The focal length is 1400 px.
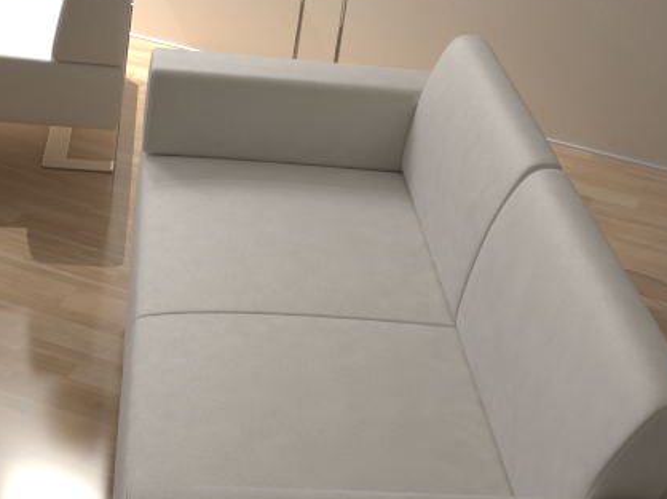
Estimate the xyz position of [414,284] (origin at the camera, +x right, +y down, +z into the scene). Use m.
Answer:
(0.16, 0.07, 2.87)

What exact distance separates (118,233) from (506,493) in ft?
5.49

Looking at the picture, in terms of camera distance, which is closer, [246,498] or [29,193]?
[246,498]

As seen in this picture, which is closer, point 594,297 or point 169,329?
point 594,297

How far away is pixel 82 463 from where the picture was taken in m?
2.91

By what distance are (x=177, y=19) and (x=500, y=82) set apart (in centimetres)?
221

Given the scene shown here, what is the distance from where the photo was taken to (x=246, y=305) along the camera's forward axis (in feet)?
8.92

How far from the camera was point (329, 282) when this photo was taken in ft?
9.26

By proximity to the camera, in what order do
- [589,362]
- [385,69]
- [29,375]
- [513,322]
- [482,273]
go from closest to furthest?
1. [589,362]
2. [513,322]
3. [482,273]
4. [29,375]
5. [385,69]

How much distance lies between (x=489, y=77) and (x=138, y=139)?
5.11ft

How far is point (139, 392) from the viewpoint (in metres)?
2.46

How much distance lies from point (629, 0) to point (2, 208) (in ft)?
6.64

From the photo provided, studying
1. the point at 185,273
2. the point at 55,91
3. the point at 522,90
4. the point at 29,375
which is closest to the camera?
the point at 185,273

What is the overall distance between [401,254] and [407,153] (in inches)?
14.9

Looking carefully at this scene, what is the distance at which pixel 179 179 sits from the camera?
124 inches

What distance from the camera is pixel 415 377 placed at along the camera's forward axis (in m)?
2.58

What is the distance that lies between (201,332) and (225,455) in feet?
1.15

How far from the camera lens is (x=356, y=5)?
4692mm

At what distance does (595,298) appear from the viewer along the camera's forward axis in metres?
2.22

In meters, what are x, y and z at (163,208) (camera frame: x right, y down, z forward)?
(-0.36, -0.09, 3.04)

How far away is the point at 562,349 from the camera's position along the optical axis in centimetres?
224

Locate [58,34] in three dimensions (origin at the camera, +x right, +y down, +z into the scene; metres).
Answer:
(-0.73, -0.56, 3.68)
